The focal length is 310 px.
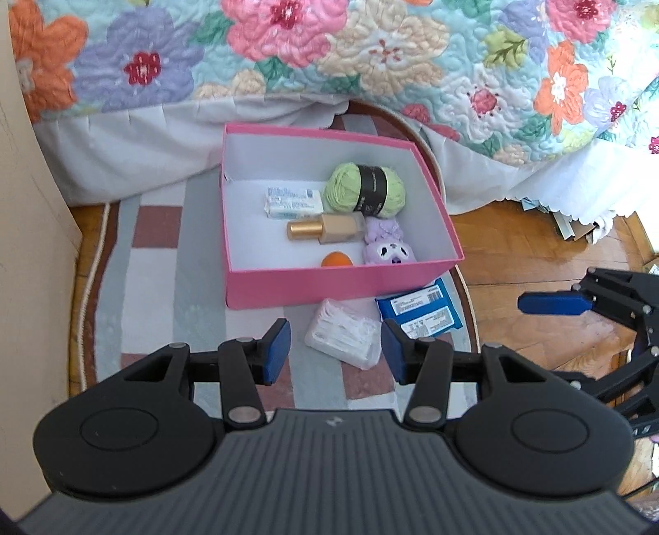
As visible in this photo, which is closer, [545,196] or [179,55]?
[179,55]

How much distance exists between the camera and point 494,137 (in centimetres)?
41.0

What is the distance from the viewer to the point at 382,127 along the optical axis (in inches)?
18.63

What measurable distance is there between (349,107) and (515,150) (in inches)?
11.30

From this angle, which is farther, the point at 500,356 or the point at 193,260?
the point at 193,260

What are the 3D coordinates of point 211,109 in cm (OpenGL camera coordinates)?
(-16.4, 19.7, -36.3)

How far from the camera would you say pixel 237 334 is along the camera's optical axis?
0.338 m

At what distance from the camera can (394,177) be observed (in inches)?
17.42

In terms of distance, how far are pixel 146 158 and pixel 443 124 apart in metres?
0.427

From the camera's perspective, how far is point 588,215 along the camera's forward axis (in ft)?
1.744

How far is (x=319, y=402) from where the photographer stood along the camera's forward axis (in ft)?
1.083

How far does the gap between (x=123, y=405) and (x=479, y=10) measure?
436mm

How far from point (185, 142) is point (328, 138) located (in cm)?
19.7

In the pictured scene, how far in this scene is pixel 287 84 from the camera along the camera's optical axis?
0.383 m

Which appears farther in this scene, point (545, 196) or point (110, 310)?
point (545, 196)

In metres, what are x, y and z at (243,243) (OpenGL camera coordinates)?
(-0.118, 0.014, -0.395)

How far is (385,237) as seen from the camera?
437 millimetres

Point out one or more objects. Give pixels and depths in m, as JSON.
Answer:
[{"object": "wooden floor", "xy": [527, 247], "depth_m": 0.648}, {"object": "pink box", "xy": [338, 284], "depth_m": 0.342}, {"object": "purple plush", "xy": [389, 247], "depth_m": 0.425}, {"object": "checked rug", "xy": [157, 264], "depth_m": 0.341}, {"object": "gold-capped bottle", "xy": [325, 229], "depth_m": 0.412}, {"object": "blue packet", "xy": [420, 315], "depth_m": 0.415}]
